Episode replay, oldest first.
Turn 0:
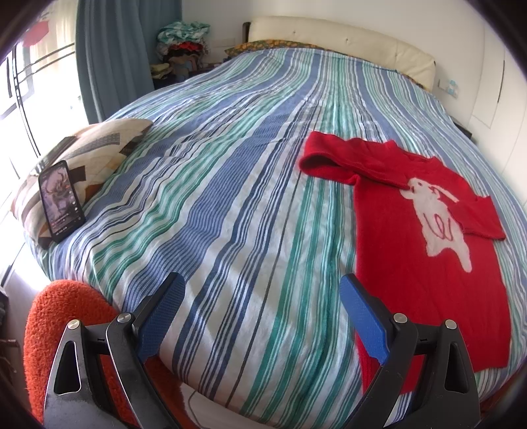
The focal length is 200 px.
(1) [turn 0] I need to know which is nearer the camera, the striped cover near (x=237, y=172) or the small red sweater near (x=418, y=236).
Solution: the small red sweater
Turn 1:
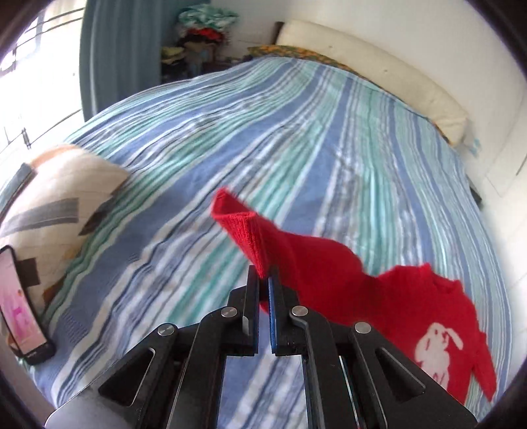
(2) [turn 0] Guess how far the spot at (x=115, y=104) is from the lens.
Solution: 112.3 centimetres
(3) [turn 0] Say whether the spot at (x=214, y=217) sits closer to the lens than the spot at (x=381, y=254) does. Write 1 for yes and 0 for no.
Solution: 0
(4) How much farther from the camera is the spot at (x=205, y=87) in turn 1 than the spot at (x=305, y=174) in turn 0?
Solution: 48.9 centimetres
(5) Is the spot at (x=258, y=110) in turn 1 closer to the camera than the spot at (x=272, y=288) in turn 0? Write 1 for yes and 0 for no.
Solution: 0
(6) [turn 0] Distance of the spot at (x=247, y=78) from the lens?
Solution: 94.1 centimetres
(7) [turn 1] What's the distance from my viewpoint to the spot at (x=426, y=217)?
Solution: 46.7 centimetres
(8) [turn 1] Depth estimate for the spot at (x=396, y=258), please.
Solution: 34.8 centimetres
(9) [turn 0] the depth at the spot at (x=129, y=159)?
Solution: 36.0 centimetres
